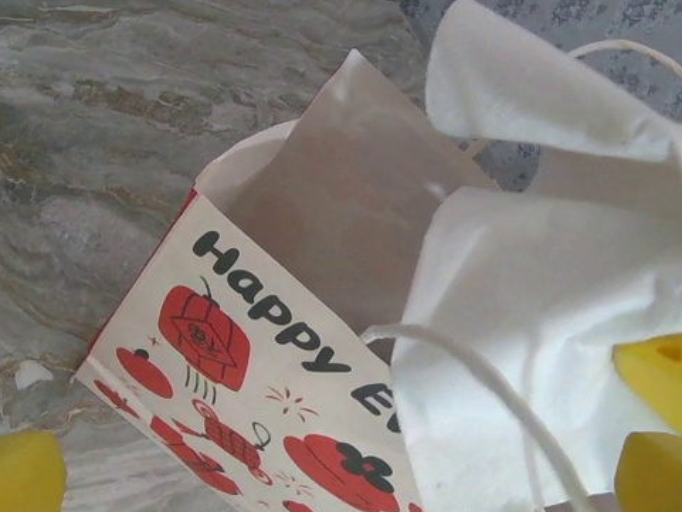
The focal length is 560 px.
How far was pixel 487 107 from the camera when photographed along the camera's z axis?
16.2 cm

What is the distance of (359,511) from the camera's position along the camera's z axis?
26.3cm

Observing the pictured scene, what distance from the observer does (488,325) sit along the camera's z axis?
0.152 m

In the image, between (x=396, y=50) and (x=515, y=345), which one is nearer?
(x=515, y=345)

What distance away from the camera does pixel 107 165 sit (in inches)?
17.43

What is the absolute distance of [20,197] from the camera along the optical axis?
396 millimetres

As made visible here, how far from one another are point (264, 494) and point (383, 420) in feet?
0.504

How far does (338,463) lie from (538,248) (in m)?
0.138

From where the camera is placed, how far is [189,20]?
554mm

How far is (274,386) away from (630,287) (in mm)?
137

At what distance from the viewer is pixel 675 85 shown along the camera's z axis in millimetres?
628

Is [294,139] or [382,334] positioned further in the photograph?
[294,139]

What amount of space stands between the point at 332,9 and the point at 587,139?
0.625 meters

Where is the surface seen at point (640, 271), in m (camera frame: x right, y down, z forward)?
(0.071, 0.004, 0.132)

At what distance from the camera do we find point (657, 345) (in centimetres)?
13.8

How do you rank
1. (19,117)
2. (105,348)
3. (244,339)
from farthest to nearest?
(19,117) → (105,348) → (244,339)

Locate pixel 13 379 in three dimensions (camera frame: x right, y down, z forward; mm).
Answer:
(-209, 79, 348)

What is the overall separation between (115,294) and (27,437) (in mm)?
342

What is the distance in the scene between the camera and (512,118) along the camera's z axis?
156 mm

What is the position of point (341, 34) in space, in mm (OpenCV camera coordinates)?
(0, -272, 682)

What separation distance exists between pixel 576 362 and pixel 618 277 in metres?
0.025

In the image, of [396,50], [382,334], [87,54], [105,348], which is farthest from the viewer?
[396,50]

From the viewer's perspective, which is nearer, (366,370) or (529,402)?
(529,402)
